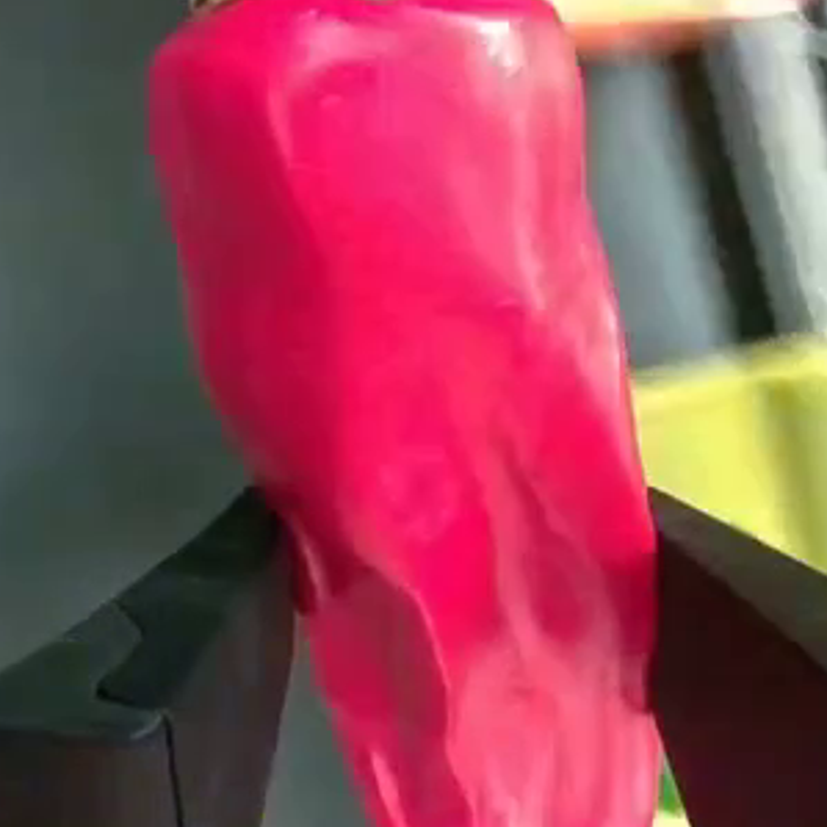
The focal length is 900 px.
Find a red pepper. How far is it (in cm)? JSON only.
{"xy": [372, 87], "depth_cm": 7.5}
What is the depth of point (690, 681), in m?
0.09
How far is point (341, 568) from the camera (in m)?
0.09
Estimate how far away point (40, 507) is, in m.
0.25
